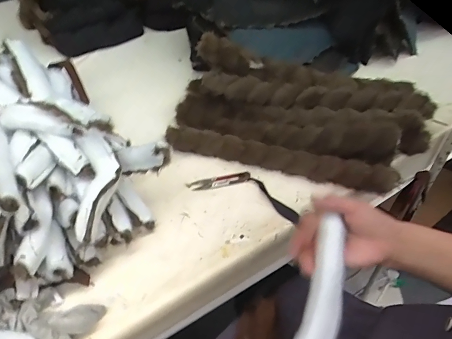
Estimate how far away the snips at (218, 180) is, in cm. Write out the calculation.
Endpoints: (187, 187), (250, 175)
True size ≈ 10.7 cm
Size in pixels = √((250 − 187)² + (187 − 175)²) = 64 px
Focal length ≈ 350 px
Distance from the camera = focal length × true size ÷ size in pixels = 350 × 10.7 ÷ 64 = 58.5 cm
